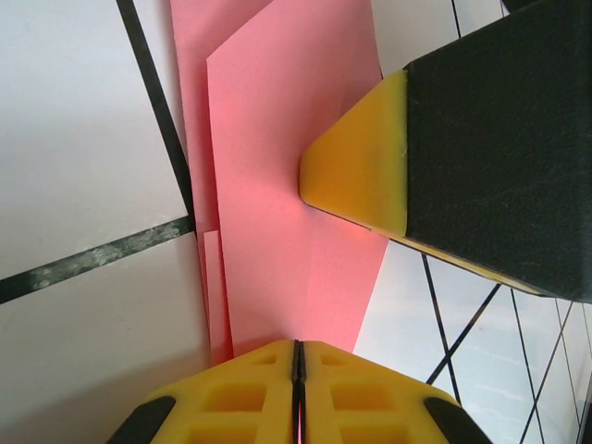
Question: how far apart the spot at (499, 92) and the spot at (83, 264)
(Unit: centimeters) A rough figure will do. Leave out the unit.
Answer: 8

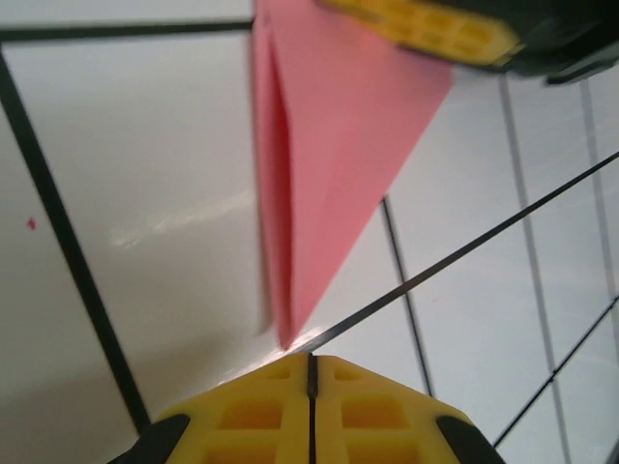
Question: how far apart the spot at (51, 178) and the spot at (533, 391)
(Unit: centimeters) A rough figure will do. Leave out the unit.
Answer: 24

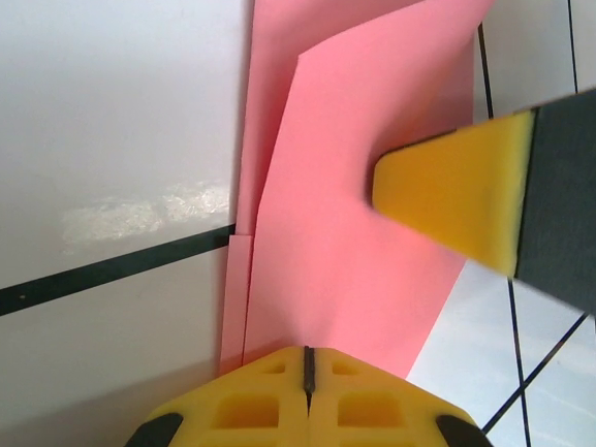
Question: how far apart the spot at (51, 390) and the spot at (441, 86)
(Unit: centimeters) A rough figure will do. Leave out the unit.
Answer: 13

